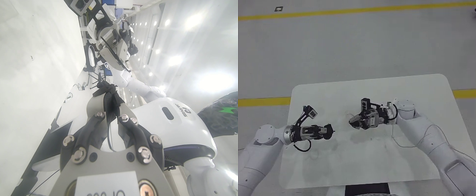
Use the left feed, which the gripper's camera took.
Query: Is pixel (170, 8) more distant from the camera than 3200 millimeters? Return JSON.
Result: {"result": true}
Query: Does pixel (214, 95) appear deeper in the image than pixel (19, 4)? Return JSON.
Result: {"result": true}
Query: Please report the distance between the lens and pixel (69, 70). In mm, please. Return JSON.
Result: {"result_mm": 443}
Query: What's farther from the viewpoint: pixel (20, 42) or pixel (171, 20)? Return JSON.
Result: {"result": "pixel (171, 20)"}
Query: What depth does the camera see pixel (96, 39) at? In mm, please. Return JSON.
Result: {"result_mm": 253}
